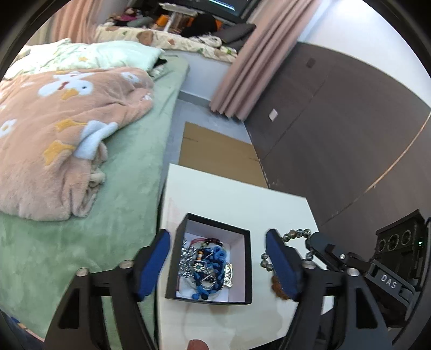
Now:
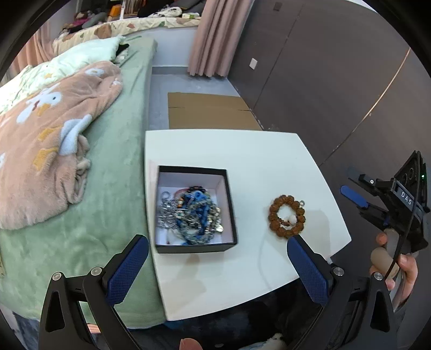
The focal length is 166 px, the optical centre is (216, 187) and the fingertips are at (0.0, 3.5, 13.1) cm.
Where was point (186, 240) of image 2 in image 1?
[197, 290]
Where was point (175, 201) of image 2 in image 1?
[192, 250]
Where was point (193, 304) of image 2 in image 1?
out of view
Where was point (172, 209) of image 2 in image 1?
[187, 257]
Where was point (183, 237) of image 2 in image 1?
[194, 287]
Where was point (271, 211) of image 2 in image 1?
[275, 272]
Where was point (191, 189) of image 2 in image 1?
[209, 241]
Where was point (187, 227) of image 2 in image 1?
[202, 279]
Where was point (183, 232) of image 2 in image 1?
[196, 283]
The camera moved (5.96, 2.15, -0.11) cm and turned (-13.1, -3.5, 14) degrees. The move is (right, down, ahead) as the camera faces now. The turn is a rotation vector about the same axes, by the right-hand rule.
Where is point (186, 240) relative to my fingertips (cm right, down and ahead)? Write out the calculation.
Same point in image 1: (197, 290)
Lens distortion: large, but it has little effect on this depth
Corrected for the turn = (197, 290) rotated by (13.1, 3.5, -14) degrees = (227, 244)
Shift in x = 227 - 186 = 41 px
Pixels from centre = 227 - 216 = 11 px
Depth = (focal length * move right - pixels from centre * move ahead) / shift = (166 * 5.96 - 11 * (-0.11)) / 41 = (989.36 - (-1.21)) / 41 = 990.57 / 41 = 24.2 cm
Right of the camera: about -4.6 cm
Down from the camera: about 8.0 cm
From the fingertips = (right, down, depth) - fingertips = (-4.6, 8.0, 24.2) - (0.0, 3.5, 13.1) = (-4.6, 4.5, 11.1) cm
Between the fingers? no
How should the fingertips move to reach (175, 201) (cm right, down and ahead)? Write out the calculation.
Same point in image 1: (192, 250)
Lens distortion: small
Corrected for the turn = (192, 250) rotated by (13.1, 3.5, -14) degrees = (214, 212)
Shift in x = 214 - 175 = 39 px
Pixels from centre = 214 - 216 = -2 px
Depth = (focal length * move right - pixels from centre * move ahead) / shift = (166 * 5.96 - (-2) * (-0.11)) / 39 = (989.36 - 0.22) / 39 = 989.14 / 39 = 25.4 cm
Right of the camera: about -6.4 cm
Down from the camera: about 2.3 cm
From the fingertips = (right, down, depth) - fingertips = (-6.4, 2.3, 25.4) - (0.0, 3.5, 13.1) = (-6.4, -1.2, 12.3) cm
Between the fingers? no
